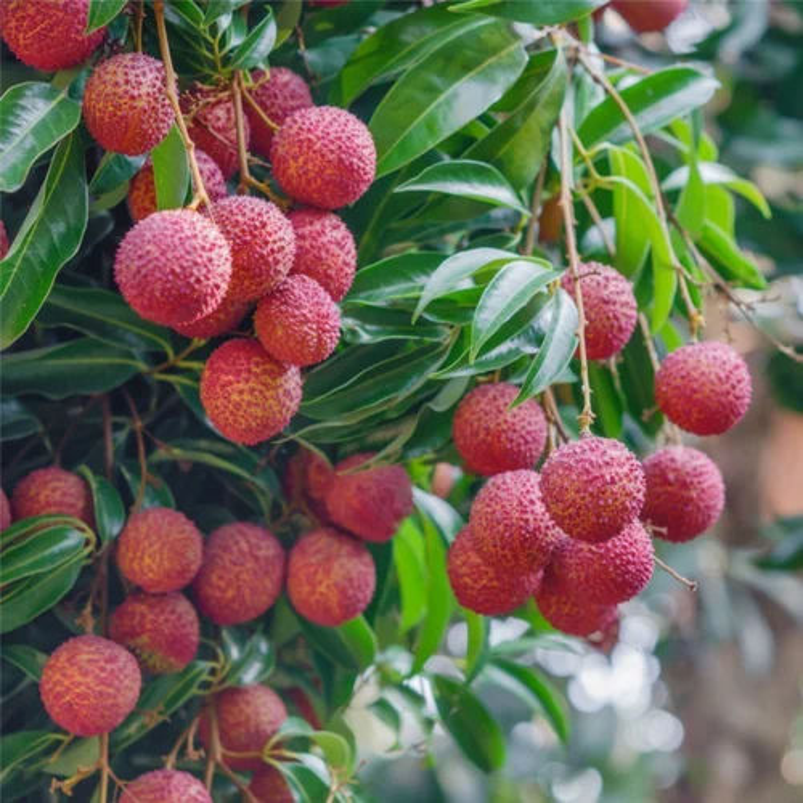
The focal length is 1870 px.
Before I do anything, I need to know how wide the red lychee seen at (249,392) is.
Answer: 3.2 cm
How far should the jaws open to grab the ripe red fruit seen at (174,267)?
Answer: 3.4 cm
What's the distance to the red lychee seen at (249,392) from the camera position?
Answer: 57.8 cm
